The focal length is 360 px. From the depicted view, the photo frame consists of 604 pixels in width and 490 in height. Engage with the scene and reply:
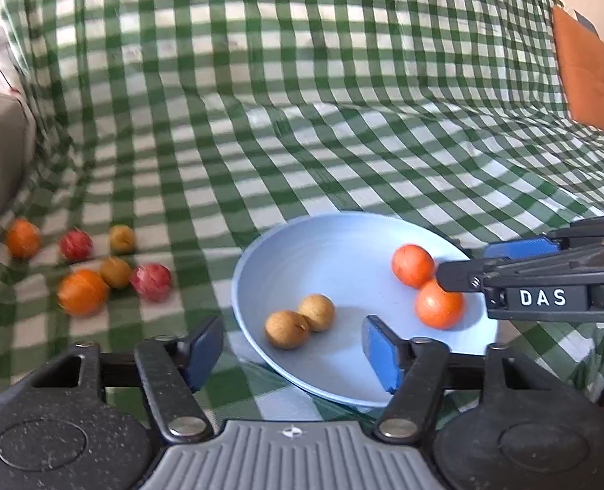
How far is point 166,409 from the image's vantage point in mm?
65

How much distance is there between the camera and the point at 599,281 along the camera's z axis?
0.300 ft

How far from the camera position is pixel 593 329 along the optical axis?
0.236 metres

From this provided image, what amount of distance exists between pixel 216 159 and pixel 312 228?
21.4 centimetres

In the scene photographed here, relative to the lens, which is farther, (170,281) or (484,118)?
(484,118)

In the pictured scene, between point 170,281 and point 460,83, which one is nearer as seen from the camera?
point 170,281

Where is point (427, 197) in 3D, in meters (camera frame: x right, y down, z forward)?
(0.154, -0.057, 0.417)

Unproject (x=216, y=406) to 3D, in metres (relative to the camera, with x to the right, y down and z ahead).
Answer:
(-0.051, 0.098, 0.196)

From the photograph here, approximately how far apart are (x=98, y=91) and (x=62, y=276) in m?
0.360

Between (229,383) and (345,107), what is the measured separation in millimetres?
486

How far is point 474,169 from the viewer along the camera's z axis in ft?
1.608

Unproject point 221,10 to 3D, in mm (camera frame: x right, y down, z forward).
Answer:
(-135, -394, 499)

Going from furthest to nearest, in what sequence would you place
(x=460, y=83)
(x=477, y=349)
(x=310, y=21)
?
(x=460, y=83), (x=310, y=21), (x=477, y=349)

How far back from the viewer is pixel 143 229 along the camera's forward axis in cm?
33.5

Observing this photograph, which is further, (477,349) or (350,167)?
(350,167)

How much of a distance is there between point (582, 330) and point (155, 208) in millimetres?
442

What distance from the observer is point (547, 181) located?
430mm

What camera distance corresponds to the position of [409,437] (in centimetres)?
5.7

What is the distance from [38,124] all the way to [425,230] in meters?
0.541

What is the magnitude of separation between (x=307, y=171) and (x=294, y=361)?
11.09 inches

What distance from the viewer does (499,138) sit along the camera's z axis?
0.545 meters

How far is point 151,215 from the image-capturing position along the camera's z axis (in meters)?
0.355

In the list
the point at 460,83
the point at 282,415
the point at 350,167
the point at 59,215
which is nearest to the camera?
the point at 282,415
